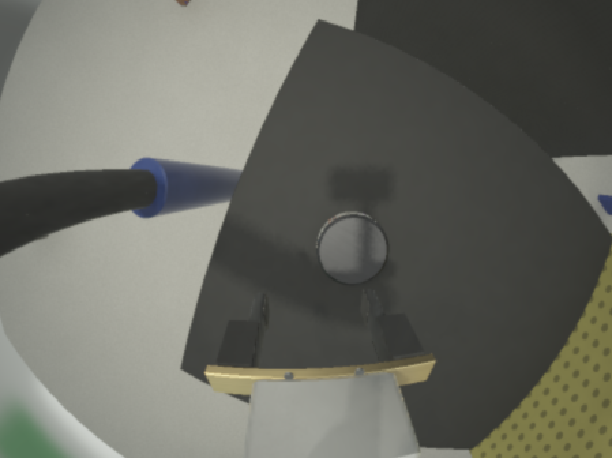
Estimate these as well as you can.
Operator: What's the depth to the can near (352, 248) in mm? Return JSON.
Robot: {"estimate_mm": 282}
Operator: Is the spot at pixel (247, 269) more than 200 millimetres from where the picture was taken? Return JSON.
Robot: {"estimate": true}
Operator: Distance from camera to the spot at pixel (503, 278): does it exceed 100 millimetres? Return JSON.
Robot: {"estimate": true}
